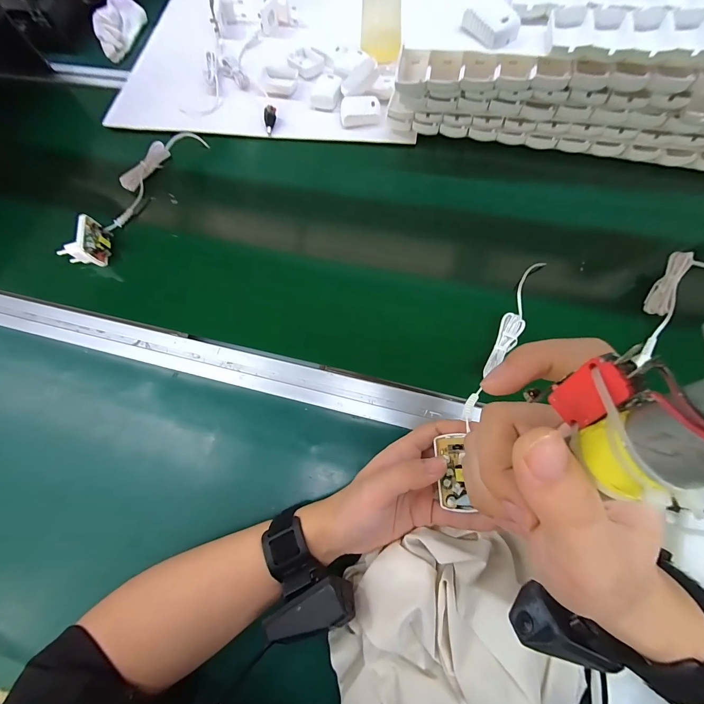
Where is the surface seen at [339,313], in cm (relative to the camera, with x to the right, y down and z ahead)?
(-2.6, -8.1, 65.5)

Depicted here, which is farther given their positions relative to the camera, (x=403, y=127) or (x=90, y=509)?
(x=90, y=509)

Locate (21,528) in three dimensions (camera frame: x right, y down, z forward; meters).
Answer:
(-0.837, 0.447, 0.805)

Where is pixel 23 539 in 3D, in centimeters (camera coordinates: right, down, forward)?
(-84.8, 48.2, 81.9)

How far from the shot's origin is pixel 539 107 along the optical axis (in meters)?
0.389

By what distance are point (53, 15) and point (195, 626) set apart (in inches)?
39.51

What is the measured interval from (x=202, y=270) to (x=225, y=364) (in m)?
0.197

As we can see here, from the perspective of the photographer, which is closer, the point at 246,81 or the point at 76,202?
the point at 246,81

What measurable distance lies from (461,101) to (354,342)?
42.5 centimetres

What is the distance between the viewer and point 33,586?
2.882ft

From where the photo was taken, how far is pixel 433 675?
0.808 feet

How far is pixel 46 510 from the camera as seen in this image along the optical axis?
84.8cm

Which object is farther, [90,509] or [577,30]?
[90,509]

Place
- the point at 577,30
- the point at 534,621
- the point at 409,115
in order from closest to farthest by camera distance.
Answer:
the point at 534,621 < the point at 577,30 < the point at 409,115

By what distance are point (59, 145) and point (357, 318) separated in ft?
2.420

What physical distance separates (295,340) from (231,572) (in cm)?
41.5

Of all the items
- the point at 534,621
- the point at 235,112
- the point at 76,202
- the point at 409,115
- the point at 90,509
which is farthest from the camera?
the point at 90,509

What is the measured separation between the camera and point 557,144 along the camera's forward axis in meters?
0.434

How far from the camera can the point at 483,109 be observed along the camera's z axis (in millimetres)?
412

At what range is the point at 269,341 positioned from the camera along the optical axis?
0.589m

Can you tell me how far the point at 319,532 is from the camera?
0.846 ft

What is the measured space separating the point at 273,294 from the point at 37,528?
0.938m

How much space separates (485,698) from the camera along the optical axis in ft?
0.785
